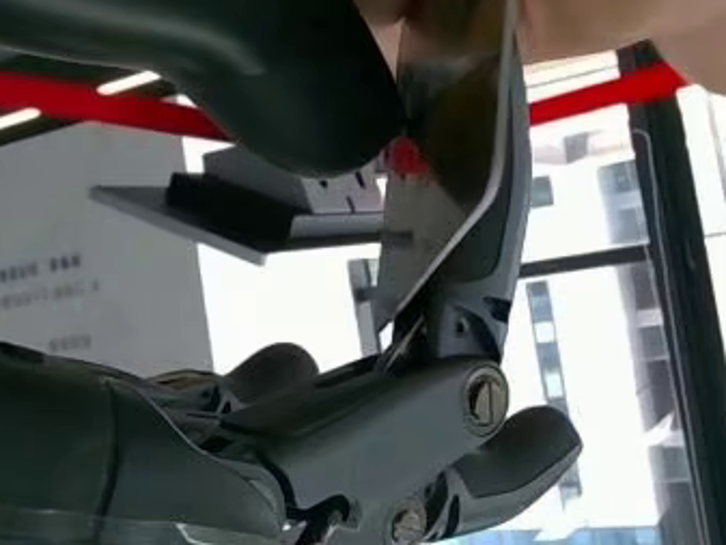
Pixel <225, 214> appears at a camera distance of 4 ft.
From pixel <606, 231> to pixel <110, 319> it is 7 ft.
Along the camera's viewing axis, pixel <565, 272> is 13 ft out.
